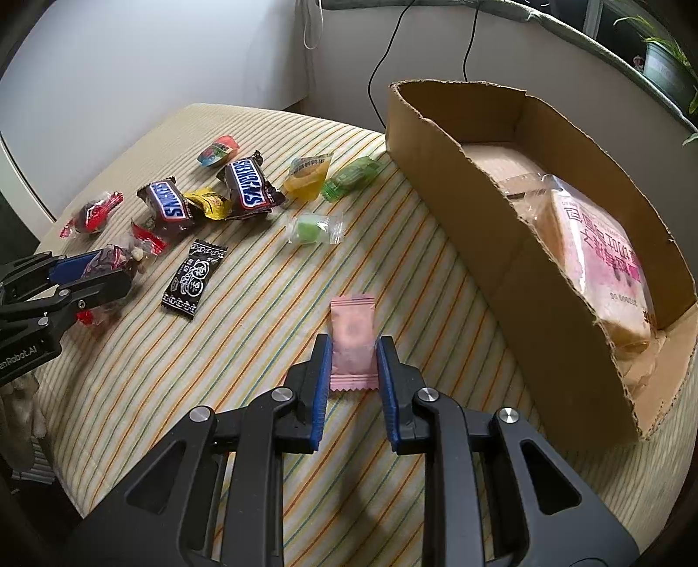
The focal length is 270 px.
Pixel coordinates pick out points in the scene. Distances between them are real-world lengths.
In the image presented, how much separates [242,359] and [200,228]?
0.102 metres

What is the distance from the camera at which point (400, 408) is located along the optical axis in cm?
7.3

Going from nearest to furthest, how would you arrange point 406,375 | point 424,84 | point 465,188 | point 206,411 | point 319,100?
point 206,411 < point 406,375 < point 465,188 < point 424,84 < point 319,100

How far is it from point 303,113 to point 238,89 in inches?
9.44

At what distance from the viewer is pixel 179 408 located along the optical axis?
0.104 metres

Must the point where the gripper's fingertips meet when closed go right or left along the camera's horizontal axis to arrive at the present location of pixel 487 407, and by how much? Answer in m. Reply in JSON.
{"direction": "right", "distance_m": 0.064}

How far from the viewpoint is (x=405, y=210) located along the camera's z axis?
0.169m

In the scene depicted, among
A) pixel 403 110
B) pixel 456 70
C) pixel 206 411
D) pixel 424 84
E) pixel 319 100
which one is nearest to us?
pixel 206 411

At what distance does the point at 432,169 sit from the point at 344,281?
80mm

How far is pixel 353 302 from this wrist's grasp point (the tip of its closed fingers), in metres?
0.024

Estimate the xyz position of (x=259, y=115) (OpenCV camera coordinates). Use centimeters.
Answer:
(-10.3, -18.0, 25.2)

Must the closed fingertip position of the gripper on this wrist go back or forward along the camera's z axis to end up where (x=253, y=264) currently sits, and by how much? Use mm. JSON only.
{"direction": "forward", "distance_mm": 20}

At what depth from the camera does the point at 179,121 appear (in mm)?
274

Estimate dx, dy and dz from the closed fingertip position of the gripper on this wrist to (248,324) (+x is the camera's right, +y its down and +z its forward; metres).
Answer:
(-0.054, -0.011, 0.001)

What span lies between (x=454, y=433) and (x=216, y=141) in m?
0.264

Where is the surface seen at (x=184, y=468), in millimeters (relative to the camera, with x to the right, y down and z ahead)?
(-40, 46, 43)

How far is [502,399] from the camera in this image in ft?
0.349

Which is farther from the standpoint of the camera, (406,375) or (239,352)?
(239,352)

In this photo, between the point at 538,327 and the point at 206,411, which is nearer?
the point at 206,411

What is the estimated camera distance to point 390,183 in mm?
183

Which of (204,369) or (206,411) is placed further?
(204,369)

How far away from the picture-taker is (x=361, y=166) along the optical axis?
0.180 m

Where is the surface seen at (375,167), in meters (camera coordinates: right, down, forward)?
(0.017, -0.077, 0.181)

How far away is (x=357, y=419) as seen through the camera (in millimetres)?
107

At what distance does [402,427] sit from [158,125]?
462 mm

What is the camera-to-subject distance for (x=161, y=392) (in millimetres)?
107

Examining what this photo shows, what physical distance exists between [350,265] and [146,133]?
42.0 centimetres
